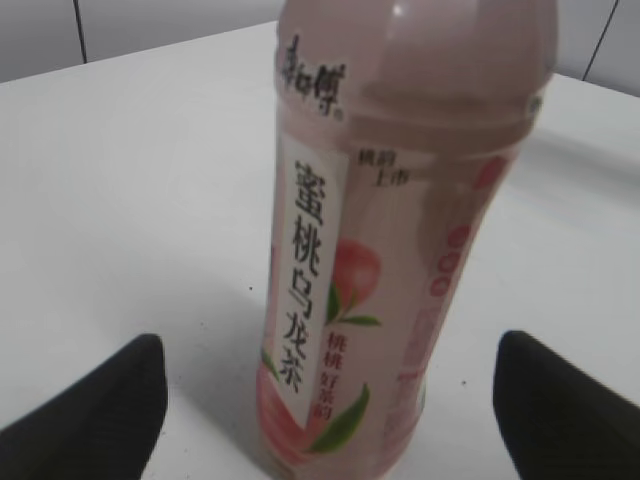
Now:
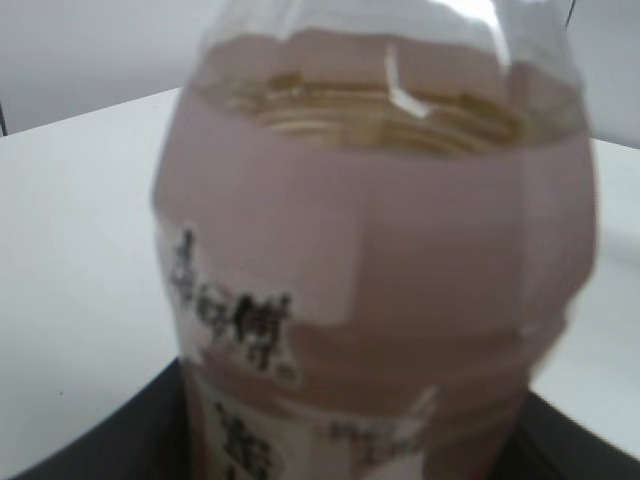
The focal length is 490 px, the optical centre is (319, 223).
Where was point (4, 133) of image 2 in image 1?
[86, 61]
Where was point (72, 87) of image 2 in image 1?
[145, 24]
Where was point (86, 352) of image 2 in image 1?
[167, 232]
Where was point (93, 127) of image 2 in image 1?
[165, 59]
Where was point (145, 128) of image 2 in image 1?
[211, 63]
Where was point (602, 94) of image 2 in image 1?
out of view
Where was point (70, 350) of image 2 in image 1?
[154, 229]
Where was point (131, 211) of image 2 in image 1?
[200, 131]
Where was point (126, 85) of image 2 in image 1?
[192, 25]
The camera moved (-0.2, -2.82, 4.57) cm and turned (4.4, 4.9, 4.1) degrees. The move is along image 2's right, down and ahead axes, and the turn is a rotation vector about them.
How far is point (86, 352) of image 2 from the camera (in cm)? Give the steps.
Same point in image 1: (167, 232)
Lens distortion: small
Corrected for the turn = (167, 232) rotated by (-4.4, -4.9, -4.1) degrees = (121, 283)
Parallax in y = 283 − 352 = -69 px
Pixels from centre = 283 − 223 = 60 px
Depth = (focal length × move down − pixels from centre × move ahead) ÷ parallax = (490 × (-2.82) − 60 × 4.57) ÷ (-69) = (-1381.8 − 274.2) ÷ (-69) = -1656 ÷ (-69) = 24.0 cm
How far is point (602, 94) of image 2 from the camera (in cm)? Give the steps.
Same point in image 1: out of view, so can't triangulate
Depth ≈ 54.4 cm
